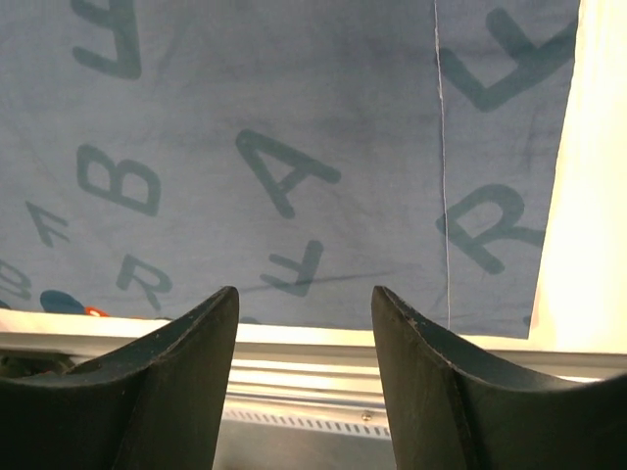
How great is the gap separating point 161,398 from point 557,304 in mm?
242

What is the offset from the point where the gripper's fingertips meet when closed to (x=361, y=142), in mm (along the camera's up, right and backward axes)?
(69, 28, -47)

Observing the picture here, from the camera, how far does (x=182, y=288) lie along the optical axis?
0.319 metres

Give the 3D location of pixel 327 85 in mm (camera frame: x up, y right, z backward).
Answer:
(72, 7, -180)

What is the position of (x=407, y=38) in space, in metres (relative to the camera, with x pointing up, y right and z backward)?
(0.084, 0.039, -0.160)

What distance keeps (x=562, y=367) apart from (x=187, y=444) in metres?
0.283

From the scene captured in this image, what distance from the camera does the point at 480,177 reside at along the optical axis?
0.193 meters

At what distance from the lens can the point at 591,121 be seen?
164mm

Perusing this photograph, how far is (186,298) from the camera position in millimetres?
327

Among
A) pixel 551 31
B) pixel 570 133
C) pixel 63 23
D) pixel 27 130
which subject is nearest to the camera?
pixel 551 31

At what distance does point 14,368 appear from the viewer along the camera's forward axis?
53.0 centimetres

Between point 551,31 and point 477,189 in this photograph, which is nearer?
point 551,31

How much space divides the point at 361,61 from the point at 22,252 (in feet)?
1.137

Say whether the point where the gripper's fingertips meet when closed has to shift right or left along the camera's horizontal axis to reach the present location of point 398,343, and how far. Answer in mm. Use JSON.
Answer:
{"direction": "right", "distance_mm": 27}

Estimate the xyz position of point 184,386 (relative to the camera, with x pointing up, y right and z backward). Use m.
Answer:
(-0.033, -0.028, -0.084)

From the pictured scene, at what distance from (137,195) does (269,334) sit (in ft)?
0.526

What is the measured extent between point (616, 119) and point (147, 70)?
220 millimetres

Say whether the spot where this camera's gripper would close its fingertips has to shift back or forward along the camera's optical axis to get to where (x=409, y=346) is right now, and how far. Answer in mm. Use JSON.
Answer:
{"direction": "back", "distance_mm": 54}

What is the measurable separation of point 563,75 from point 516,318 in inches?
6.08

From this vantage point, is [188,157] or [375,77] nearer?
[375,77]

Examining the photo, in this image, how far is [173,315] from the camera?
1.149ft

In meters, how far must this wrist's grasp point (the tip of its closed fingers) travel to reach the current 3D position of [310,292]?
0.136

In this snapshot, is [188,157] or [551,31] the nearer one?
[551,31]

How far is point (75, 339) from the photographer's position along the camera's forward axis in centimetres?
44.8

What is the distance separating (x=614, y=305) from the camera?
22.5 cm

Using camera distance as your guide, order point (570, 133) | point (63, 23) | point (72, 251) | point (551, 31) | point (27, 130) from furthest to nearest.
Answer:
point (72, 251), point (27, 130), point (63, 23), point (570, 133), point (551, 31)

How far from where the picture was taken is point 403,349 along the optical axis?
10.1 centimetres
